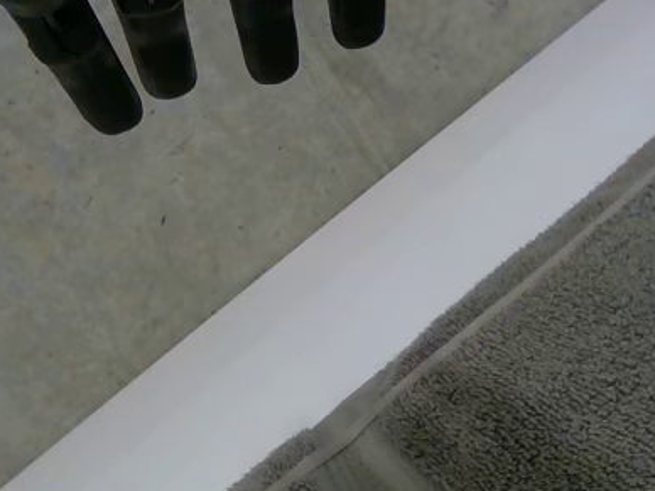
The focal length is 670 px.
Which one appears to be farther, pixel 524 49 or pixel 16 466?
pixel 524 49

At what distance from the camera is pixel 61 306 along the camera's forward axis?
2.009ft

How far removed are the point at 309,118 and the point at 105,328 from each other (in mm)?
279

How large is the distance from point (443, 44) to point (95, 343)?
460 millimetres

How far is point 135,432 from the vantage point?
0.50 m

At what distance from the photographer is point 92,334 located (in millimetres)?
623

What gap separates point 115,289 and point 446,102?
0.39m

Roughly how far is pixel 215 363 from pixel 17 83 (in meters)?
0.29

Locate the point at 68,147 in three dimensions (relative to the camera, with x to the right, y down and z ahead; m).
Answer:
(-0.225, -0.084, 0.603)

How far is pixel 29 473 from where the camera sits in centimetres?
58.7

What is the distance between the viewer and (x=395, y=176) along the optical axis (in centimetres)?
66.4

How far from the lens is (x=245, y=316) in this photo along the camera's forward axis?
0.58 meters

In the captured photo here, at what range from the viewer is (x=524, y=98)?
631mm

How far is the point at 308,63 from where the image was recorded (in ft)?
2.18

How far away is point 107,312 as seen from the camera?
2.052ft

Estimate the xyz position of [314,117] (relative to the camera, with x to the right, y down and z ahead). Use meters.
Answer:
(-0.012, -0.126, 0.671)

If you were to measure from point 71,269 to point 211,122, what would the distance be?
0.18 metres

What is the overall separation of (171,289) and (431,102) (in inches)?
12.99

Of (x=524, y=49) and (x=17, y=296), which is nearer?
(x=17, y=296)

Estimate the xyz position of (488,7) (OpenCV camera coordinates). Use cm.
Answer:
(17.3, -25.4, 71.9)
